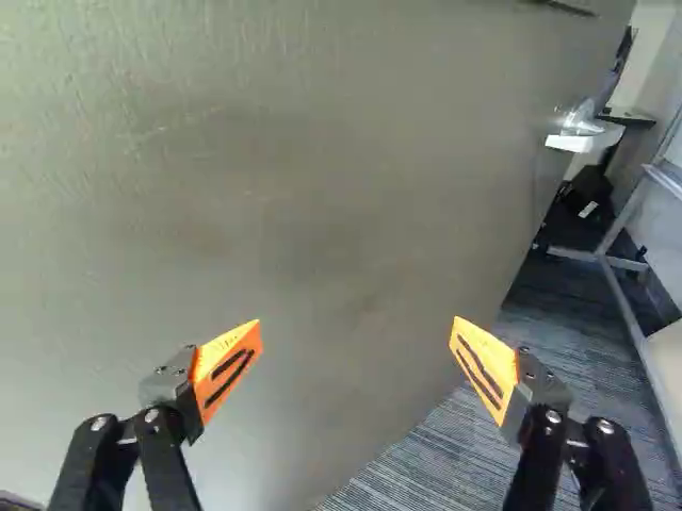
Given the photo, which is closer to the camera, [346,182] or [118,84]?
[118,84]

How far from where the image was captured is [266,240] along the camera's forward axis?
221 millimetres

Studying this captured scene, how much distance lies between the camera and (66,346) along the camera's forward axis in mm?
174

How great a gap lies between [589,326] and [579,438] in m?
1.63

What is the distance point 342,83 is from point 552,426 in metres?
0.24

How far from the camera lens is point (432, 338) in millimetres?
581

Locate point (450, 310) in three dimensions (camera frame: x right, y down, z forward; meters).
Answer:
(0.217, 0.099, 0.555)

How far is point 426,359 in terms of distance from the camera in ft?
2.09

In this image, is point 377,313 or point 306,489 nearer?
point 377,313

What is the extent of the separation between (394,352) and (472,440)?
70.4cm

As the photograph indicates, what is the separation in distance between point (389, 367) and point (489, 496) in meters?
0.69

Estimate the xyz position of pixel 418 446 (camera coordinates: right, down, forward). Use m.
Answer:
(0.241, 0.646, 0.899)

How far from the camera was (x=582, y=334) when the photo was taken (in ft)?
4.02

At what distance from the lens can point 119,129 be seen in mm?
136

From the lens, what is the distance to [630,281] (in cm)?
149.1

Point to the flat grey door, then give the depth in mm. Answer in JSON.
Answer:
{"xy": [320, 193], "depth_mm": 228}

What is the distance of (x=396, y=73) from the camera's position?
0.21m

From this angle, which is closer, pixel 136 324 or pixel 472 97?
pixel 136 324
